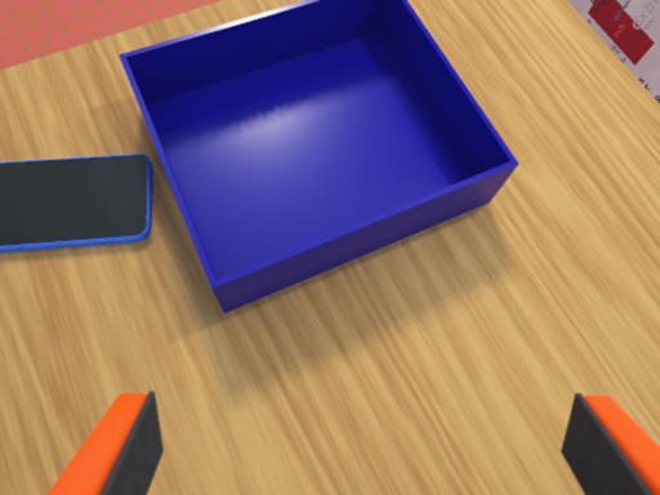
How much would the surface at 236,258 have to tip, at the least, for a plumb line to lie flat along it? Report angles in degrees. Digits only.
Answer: 90
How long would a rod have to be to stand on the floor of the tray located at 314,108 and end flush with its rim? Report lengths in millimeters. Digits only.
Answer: 52
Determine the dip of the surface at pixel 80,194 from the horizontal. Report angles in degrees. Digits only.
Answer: 0
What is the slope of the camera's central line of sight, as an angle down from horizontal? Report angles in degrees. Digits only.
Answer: 67
